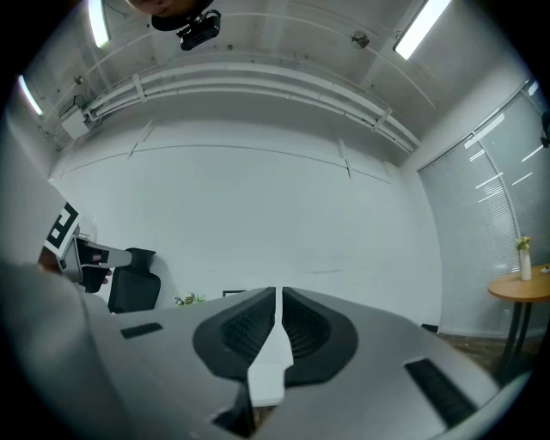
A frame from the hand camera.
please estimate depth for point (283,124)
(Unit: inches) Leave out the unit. 54.9
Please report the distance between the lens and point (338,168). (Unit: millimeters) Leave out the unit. 1289
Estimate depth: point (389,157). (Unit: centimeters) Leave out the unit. 178.3
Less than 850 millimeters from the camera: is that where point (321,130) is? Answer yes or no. No
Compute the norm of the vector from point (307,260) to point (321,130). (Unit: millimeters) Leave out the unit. 1724
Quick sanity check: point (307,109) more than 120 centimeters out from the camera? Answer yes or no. Yes
